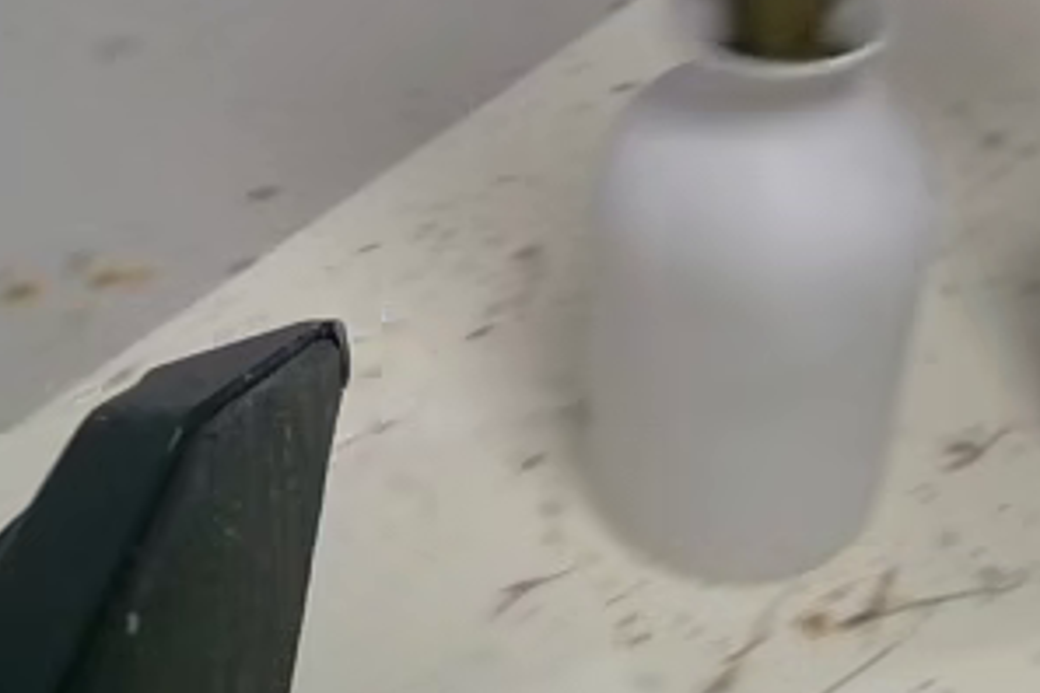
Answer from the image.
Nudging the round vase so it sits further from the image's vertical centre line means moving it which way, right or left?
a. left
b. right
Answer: b
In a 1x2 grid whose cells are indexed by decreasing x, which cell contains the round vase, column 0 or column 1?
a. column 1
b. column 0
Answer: b
